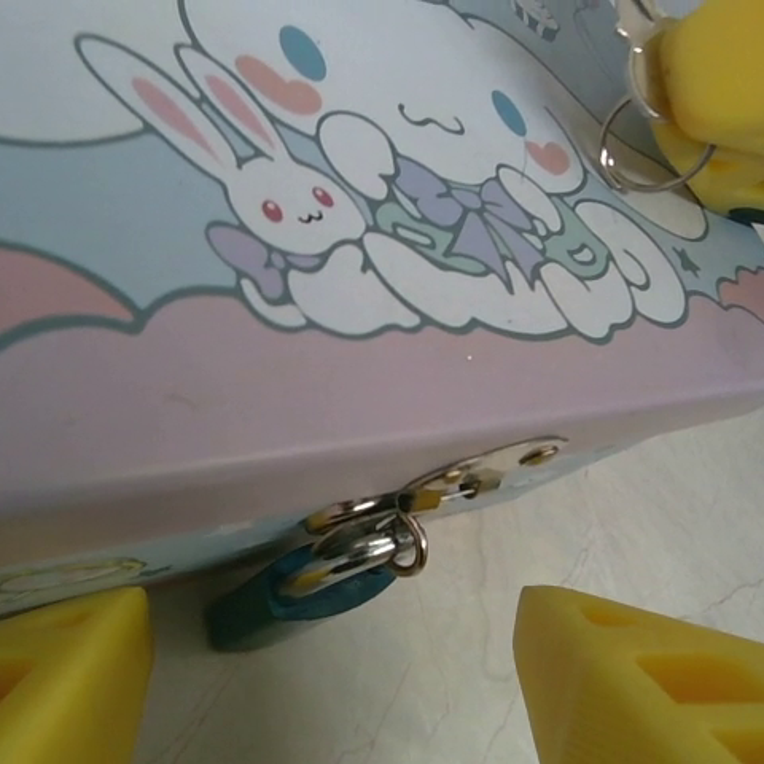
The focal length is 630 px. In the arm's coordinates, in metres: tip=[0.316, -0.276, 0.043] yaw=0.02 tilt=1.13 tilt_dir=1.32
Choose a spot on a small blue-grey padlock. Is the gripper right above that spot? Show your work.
Small blue-grey padlock: at (293, 592)
Spot straight below the gripper: (307, 631)
Gap right in the image ≈ -0.005 m
Gap up in the image ≈ 0.004 m
Image right, in the arm's axes = (cos(yaw), sin(yaw)) = (cos(0.02), sin(0.02)) = (1.000, 0.020)
Image up, in the arm's axes = (-sin(yaw), cos(yaw)) = (-0.020, 1.000)
Move = gap right × image right + gap up × image up = -0.005 × (1.000, 0.020) + 0.004 × (-0.020, 1.000) = (-0.005, 0.004) m
Goal = tip + move = (0.316, -0.276) + (-0.005, 0.004) = (0.311, -0.272) m
Length of the move = √((-0.005)² + 0.004²) = 0.006 m
Lined up (within 0.02 m)? 0.006 < 0.02, so yes
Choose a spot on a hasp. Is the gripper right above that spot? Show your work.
Hasp: at (498, 470)
Spot straight below the gripper: (307, 631)
Gap right in the image ≈ 0.012 m
Gap up in the image ≈ 0.017 m
Image right, in the arm's axes = (cos(yaw), sin(yaw)) = (cos(0.02), sin(0.02)) = (1.000, 0.020)
Image up, in the arm's axes = (-sin(yaw), cos(yaw)) = (-0.020, 1.000)
Move = gap right × image right + gap up × image up = 0.012 × (1.000, 0.020) + 0.017 × (-0.020, 1.000) = (0.012, 0.017) m
Goal = tip + move = (0.316, -0.276) + (0.012, 0.017) = (0.328, -0.259) m
Length of the move = √(0.012² + 0.017²) = 0.021 m
Lined up (within 0.02 m)? 0.021 ≥ 0.02, so no
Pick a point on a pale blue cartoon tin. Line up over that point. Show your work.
Pale blue cartoon tin: at (147, 319)
Spot straight below the gripper: (307, 631)
Gap right in the image ≈ -0.042 m
Gap up in the image ≈ 0.012 m
Image right, in the arm's axes = (cos(yaw), sin(yaw)) = (cos(0.02), sin(0.02)) = (1.000, 0.020)
Image up, in the arm's axes = (-sin(yaw), cos(yaw)) = (-0.020, 1.000)
Move = gap right × image right + gap up × image up = -0.042 × (1.000, 0.020) + 0.012 × (-0.020, 1.000) = (-0.042, 0.011) m
Goal = tip + move = (0.316, -0.276) + (-0.042, 0.011) = (0.274, -0.265) m
Length of the move = √((-0.042)² + 0.011²) = 0.043 m
Lined up before the move (within 0.02 m)? 0.043 ≥ 0.02, so no
